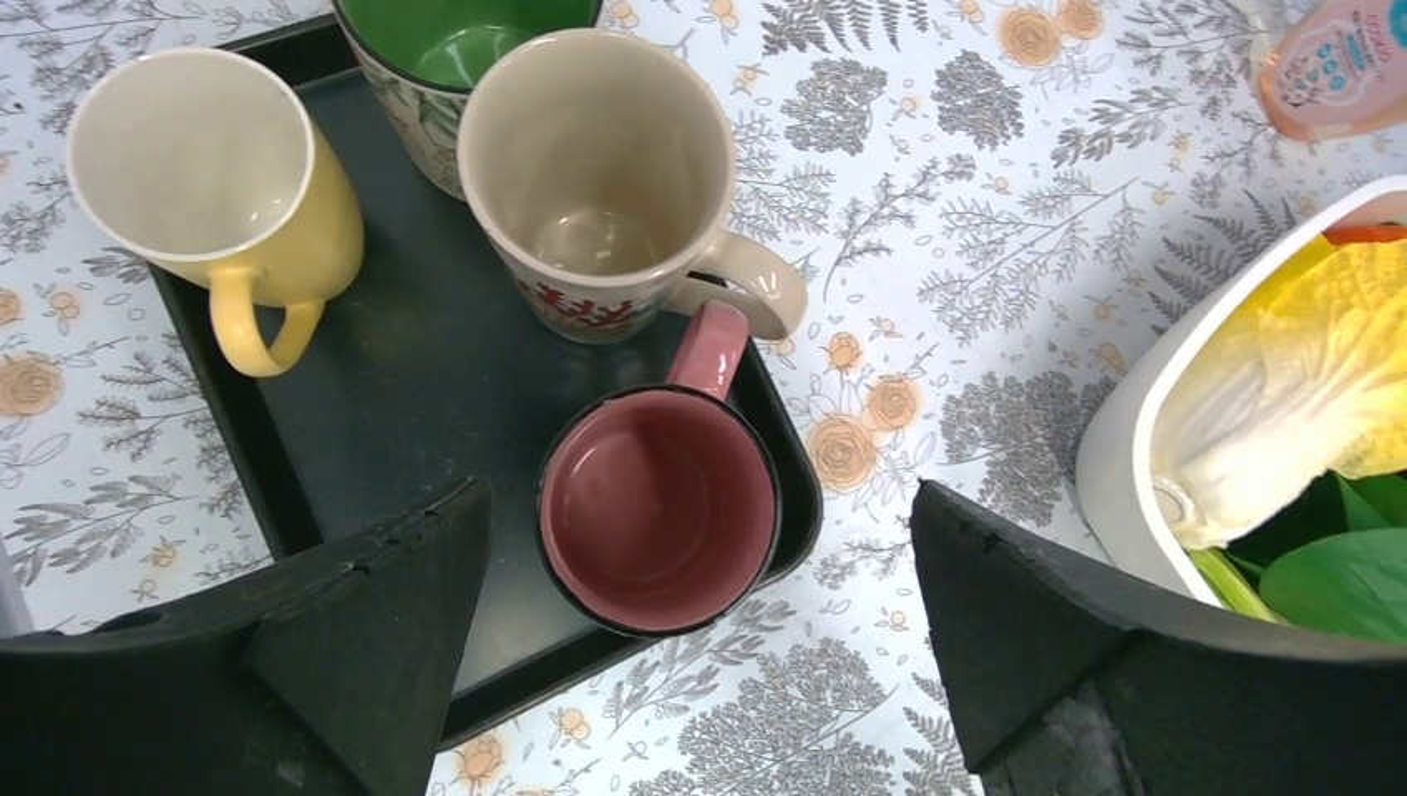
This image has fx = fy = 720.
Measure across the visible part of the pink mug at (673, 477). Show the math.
Physical size ≈ 8.3 cm
Edge pixels: (605, 398), (759, 576)
Apparent size = √((759 − 605)² + (576 − 398)²) = 235 px
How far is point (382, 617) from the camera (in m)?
0.10
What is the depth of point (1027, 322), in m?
0.41
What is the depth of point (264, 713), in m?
0.07
